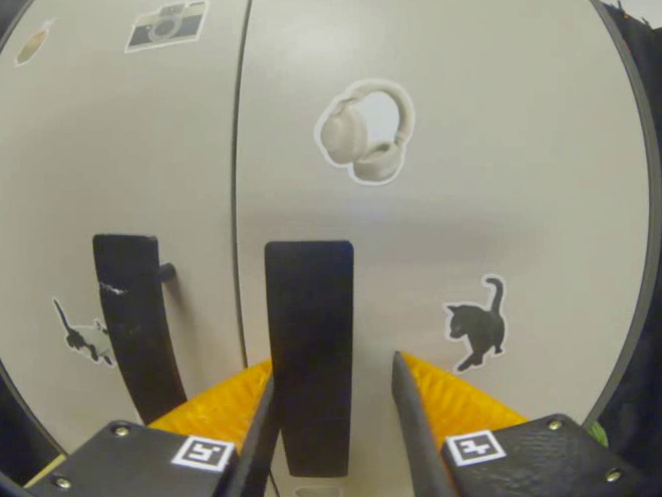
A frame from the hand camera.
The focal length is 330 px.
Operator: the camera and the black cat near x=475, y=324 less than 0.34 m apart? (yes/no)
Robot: yes
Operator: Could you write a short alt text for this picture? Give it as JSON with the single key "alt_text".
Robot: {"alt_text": "A two-fingered gripper with orange pads reaches for a black handle on a pale cabinet decorated with stickers."}
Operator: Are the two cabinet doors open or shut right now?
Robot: Both doors appear to be shut.
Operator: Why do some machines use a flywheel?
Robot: A flywheel stores rotational energy and helps keep a machine's speed steady.
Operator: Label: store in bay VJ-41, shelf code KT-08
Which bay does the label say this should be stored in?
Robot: The label says it should be stored in bay VJ-41.
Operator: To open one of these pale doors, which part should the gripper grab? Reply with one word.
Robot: Handle
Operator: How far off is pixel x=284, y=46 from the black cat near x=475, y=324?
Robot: 0.183 m
